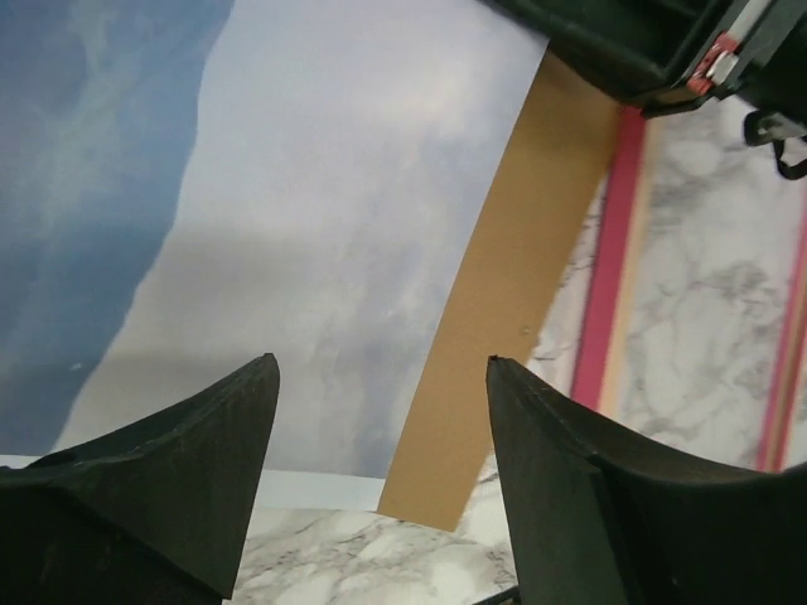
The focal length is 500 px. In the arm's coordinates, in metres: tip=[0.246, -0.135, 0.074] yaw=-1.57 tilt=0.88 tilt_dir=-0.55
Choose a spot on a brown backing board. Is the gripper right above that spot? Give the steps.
Brown backing board: pixel (552, 167)
Going straight down, the gripper lands at: (303, 332)
Offset right in the image ~ 0.147 m
Offset up in the image ~ 0.076 m
Image right, in the arm's axes = (cos(yaw), sin(yaw)) = (cos(-1.57), sin(-1.57)) = (0.001, -1.000)
Image up, in the arm's axes = (-sin(yaw), cos(yaw)) = (1.000, 0.001)
Move = offset right * image right + offset up * image up = 0.147 * (0.001, -1.000) + 0.076 * (1.000, 0.001) = (0.076, -0.147) m
Target = tip + move = (0.246, -0.135) + (0.076, -0.147) = (0.322, -0.282) m
Distance to move = sqrt(0.076**2 + (-0.147)**2) = 0.165 m
Lined up (within 0.02 m)? 0.165 >= 0.02, so no
